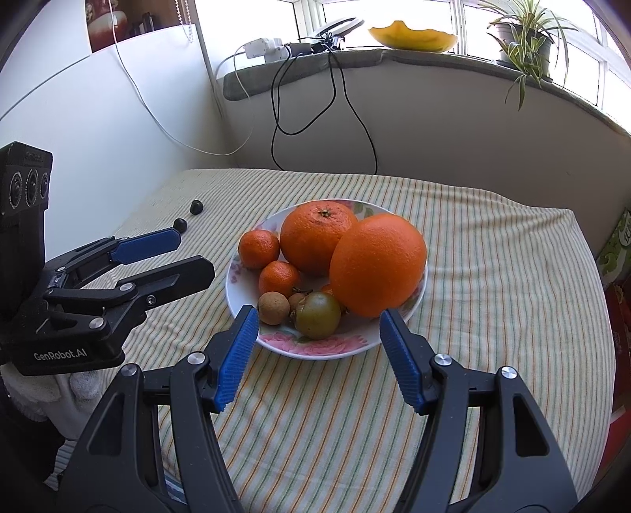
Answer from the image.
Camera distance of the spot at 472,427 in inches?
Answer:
~4.4 in
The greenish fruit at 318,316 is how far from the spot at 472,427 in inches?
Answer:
~5.7 in
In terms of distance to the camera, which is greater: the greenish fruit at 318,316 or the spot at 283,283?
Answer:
the spot at 283,283
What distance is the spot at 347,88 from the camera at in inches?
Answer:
~16.5 in
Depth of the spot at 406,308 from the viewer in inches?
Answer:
~6.5 in
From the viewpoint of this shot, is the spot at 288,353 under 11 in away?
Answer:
yes
